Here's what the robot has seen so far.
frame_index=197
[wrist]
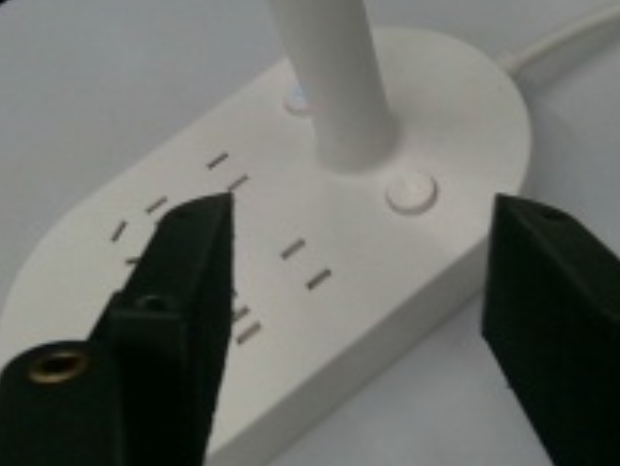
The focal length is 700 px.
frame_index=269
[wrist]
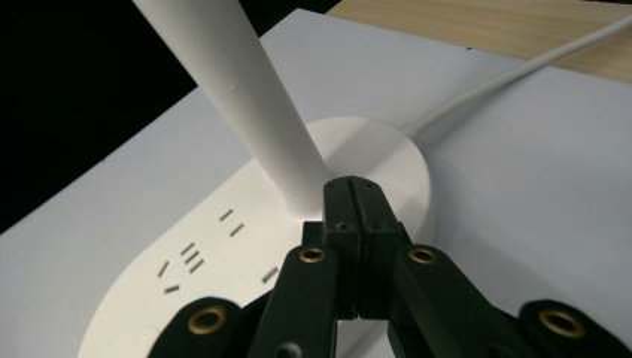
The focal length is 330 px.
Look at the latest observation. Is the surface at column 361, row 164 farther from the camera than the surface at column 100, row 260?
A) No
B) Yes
A
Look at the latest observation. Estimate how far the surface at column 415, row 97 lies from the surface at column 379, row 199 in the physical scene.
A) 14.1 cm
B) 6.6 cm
A
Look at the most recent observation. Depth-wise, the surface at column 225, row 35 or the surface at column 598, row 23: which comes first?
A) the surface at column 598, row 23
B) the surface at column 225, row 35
B
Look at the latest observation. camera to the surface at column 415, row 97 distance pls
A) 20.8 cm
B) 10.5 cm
A
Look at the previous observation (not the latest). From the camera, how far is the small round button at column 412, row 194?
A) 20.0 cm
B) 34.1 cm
A
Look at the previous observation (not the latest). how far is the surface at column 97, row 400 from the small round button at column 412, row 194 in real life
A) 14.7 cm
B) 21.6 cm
A
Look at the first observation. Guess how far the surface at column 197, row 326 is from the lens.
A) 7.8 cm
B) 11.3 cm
A
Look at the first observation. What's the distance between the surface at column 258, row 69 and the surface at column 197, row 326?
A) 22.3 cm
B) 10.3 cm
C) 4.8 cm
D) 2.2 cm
A
